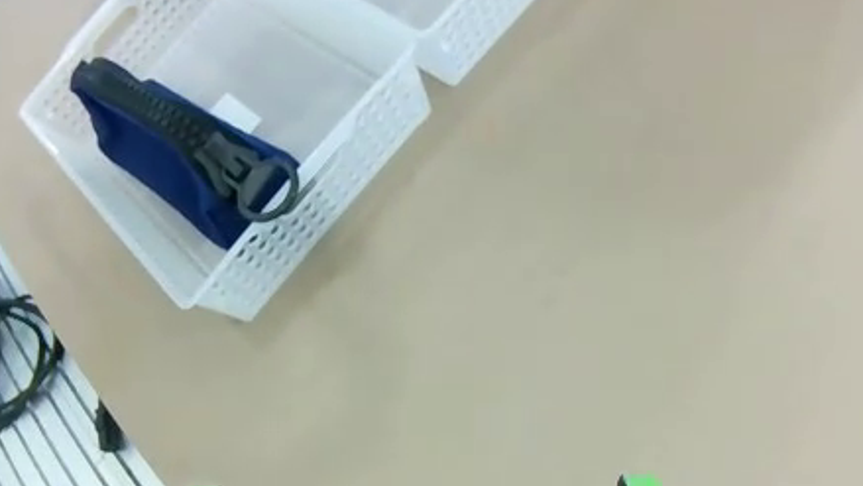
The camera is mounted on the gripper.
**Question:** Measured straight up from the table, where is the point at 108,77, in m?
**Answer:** 0.090

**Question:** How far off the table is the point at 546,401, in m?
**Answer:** 0.000

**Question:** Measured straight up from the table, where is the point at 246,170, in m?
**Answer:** 0.078

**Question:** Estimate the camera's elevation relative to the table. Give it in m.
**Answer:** 0.398

